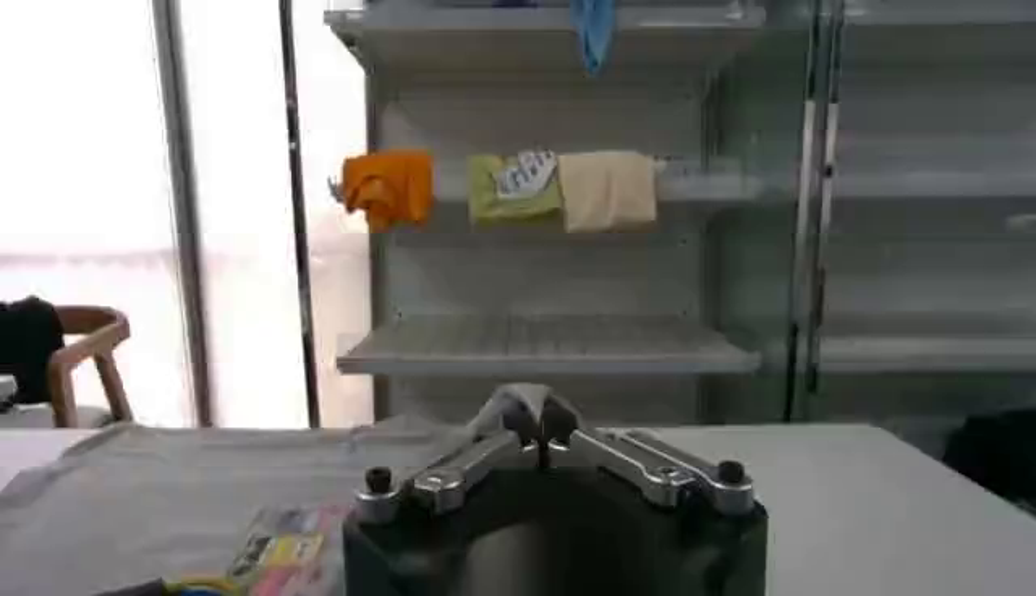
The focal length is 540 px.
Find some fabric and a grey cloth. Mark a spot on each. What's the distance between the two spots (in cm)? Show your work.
Fabric: at (606, 177), depth ≈ 109.0 cm
Grey cloth: at (135, 512), depth ≈ 43.6 cm
Offset across the image ≈ 65.2 cm
Depth offset = 109.0 − 43.6 = 65.4 cm
Distance = √(offset across the image² + depth offset²) = √(65.2² + 65.4²) = 92.3 cm
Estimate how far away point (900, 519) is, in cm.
41.7
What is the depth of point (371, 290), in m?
1.511
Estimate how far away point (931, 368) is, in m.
1.128
